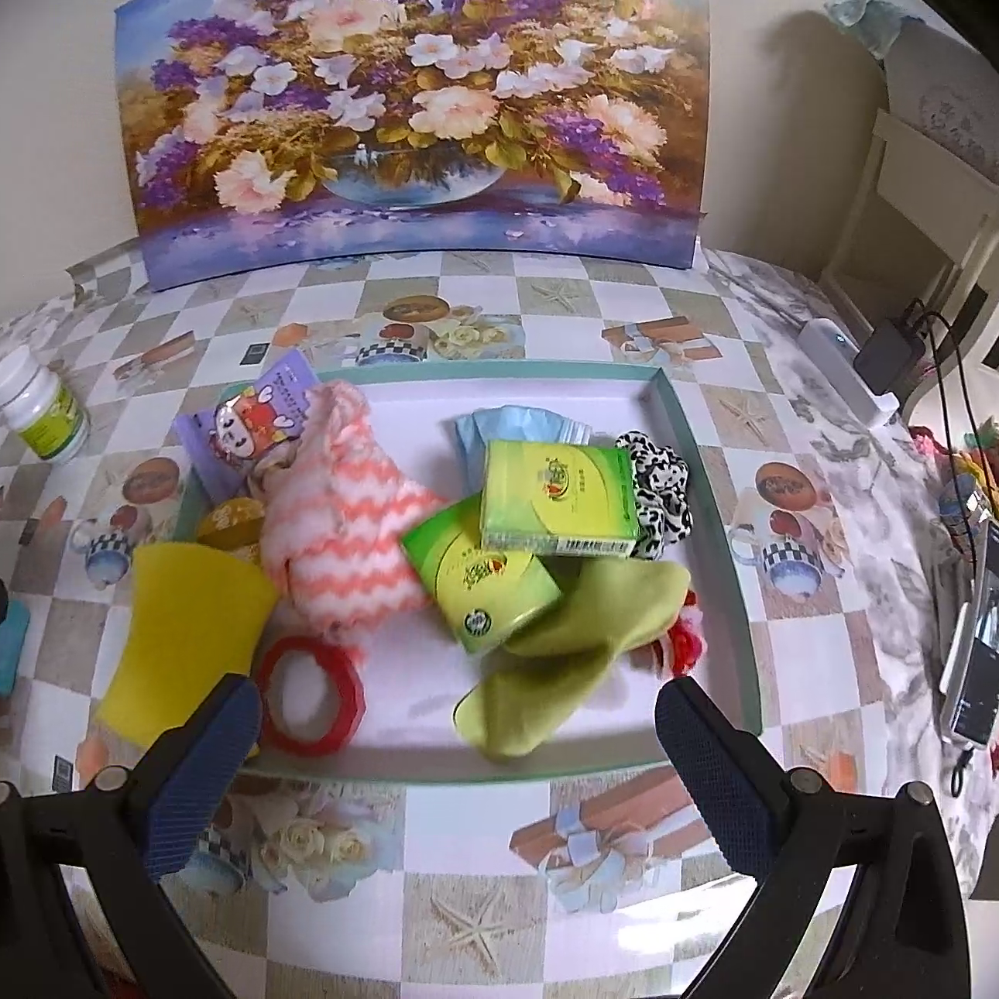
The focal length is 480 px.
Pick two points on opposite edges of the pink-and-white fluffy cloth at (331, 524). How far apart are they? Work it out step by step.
Actual size ≈ 8.0 cm
Opposite edges: (267, 574), (401, 472)
Apparent size = √((401 − 267)² + (574 − 472)²) = 168 px
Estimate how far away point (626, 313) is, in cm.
34.7
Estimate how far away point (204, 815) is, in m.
0.072
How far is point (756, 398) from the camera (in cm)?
30.6
